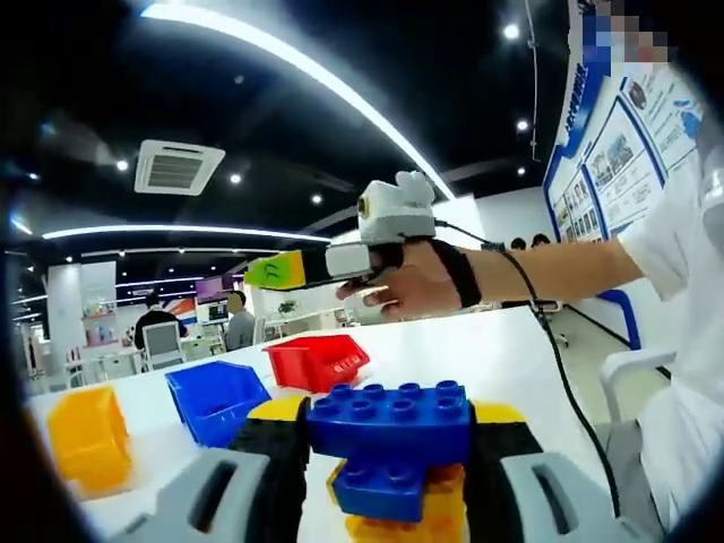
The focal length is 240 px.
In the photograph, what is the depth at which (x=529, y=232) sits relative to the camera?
3998 mm

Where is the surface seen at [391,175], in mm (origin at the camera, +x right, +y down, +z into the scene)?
(221, -1994, 3747)

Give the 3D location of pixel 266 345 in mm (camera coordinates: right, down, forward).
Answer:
(-519, 244, 997)

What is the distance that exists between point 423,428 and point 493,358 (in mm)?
352

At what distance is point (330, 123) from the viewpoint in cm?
218.3

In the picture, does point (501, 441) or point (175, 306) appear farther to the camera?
point (175, 306)

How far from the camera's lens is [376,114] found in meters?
1.808

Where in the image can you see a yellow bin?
[85,436]

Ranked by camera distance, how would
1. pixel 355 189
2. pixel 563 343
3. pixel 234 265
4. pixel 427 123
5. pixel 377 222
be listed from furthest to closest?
pixel 234 265 → pixel 355 189 → pixel 427 123 → pixel 563 343 → pixel 377 222

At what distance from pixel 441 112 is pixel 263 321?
128.96 inches

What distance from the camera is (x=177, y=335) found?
5.848 ft

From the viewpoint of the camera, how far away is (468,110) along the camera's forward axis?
2137mm

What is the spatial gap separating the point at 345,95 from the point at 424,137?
160.2 centimetres

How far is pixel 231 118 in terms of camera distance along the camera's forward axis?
1540mm

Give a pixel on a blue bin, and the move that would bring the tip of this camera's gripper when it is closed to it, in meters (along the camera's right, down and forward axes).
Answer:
[215, 397], offset (-0.264, 0.121, 0.170)

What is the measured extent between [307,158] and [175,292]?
5141 mm

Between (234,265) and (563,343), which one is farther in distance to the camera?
(234,265)

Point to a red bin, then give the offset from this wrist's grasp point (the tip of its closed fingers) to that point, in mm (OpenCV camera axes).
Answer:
(317, 360), offset (-92, 54, 225)

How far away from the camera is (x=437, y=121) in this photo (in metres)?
2.380

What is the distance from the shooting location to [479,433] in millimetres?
70

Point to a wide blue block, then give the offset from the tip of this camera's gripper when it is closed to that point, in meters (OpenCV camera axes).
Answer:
(390, 419), offset (0.007, -0.003, -0.044)

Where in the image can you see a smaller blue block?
(379,487)
